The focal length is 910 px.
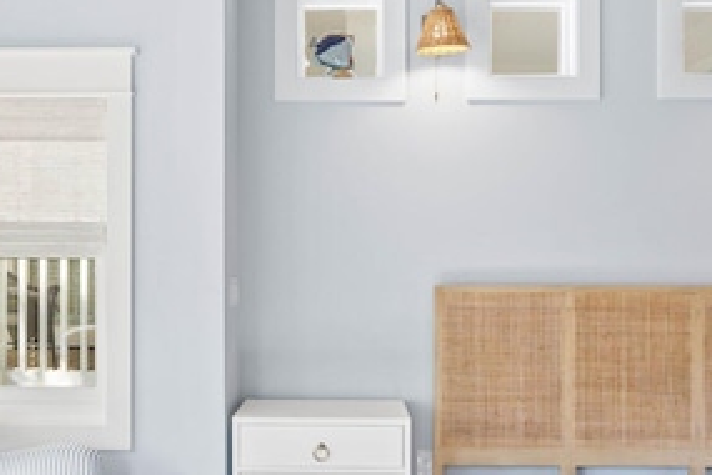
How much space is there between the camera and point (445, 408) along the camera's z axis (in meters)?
3.55

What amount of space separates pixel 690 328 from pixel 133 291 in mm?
2128

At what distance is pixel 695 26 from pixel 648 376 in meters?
1.45

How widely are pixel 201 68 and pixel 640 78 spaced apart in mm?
1751

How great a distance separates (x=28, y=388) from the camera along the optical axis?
3338 mm

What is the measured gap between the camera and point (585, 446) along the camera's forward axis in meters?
3.53

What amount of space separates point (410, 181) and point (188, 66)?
995mm

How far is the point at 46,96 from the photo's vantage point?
3263 millimetres

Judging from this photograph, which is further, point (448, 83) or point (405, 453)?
point (448, 83)

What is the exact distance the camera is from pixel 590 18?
3.71 m

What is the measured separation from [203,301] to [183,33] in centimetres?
95

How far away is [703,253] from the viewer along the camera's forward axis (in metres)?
3.69

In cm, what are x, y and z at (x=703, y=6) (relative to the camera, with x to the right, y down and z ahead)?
(142, -94, 382)

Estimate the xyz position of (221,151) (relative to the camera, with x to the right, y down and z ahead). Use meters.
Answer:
(-0.48, -0.30, 3.22)

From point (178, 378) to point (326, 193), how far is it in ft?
3.16

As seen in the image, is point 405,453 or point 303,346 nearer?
point 405,453

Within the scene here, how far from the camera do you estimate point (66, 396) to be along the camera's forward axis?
333 cm

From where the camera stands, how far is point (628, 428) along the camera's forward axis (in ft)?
11.6

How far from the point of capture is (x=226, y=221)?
3.25 meters

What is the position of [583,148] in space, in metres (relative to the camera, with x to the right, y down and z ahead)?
(0.91, -0.35, 3.69)
